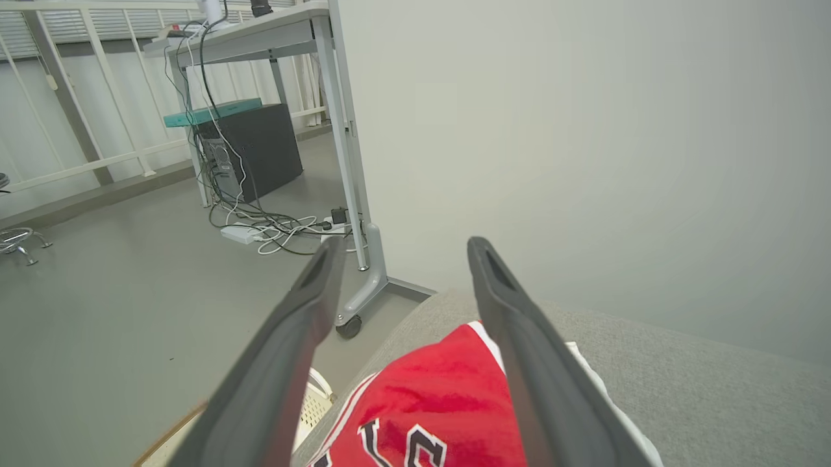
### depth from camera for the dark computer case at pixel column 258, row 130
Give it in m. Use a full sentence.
From where the picture was taken, the dark computer case at pixel column 258, row 130 is about 1.657 m away.

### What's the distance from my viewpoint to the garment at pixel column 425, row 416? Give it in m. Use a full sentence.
The distance between the lens and the garment at pixel column 425, row 416 is 0.182 m.

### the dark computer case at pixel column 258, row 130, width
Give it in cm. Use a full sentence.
Edge to edge, the dark computer case at pixel column 258, row 130 spans 49.0 cm.

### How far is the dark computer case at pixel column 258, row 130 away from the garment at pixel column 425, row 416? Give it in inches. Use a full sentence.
The actual distance between the dark computer case at pixel column 258, row 130 and the garment at pixel column 425, row 416 is close to 70.6 in.

